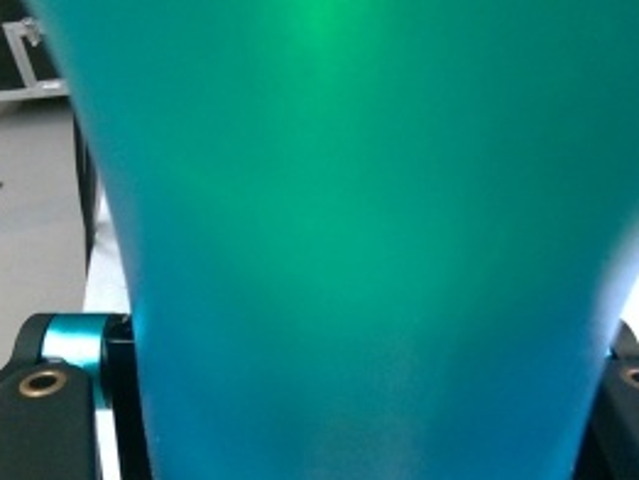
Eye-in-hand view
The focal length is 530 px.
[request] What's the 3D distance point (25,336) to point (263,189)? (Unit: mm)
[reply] 63 mm.
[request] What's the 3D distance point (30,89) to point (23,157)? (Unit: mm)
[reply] 426 mm.
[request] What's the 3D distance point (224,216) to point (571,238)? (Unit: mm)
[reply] 31 mm.
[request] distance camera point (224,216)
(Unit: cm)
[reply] 5 cm.
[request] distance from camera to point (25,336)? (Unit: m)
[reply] 0.08 m.
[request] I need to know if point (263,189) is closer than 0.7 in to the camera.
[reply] No.
